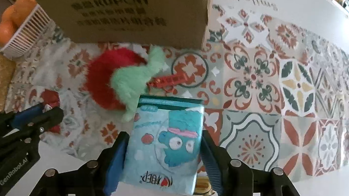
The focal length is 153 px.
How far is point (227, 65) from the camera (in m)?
0.194
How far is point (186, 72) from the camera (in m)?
0.199
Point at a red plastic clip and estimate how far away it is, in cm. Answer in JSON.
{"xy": [168, 80], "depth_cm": 19.3}
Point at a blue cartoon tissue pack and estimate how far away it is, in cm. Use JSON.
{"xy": [166, 147], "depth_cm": 9.7}
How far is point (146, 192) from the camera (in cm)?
16.0
